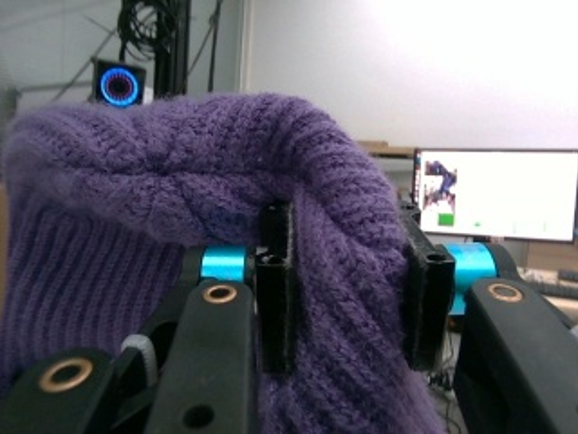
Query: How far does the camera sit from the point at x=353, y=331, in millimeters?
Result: ~79 mm.
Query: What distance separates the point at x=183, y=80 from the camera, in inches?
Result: ~51.0 in.
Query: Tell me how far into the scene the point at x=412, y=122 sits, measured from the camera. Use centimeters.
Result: ~318.3 cm.
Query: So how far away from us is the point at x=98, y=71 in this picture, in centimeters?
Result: ~107.5 cm.
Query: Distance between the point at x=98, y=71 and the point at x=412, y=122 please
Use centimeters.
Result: ~263.3 cm.
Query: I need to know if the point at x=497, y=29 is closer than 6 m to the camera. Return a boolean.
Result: True
